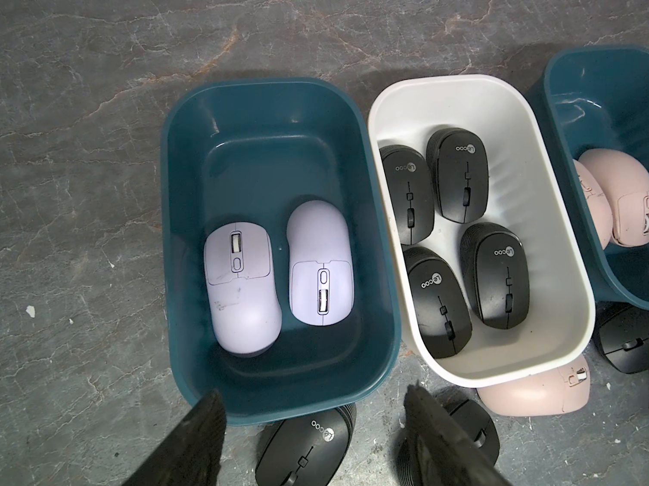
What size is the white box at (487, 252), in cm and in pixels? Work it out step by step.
Actual size: about 25.1 cm
Edges: (458, 75), (508, 380)
Size in the image = sqrt((508 - 458)^2 + (380 - 75)^2) = 309 px
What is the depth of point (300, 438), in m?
0.228
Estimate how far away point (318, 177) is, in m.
0.298
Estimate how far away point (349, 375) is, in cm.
23.7
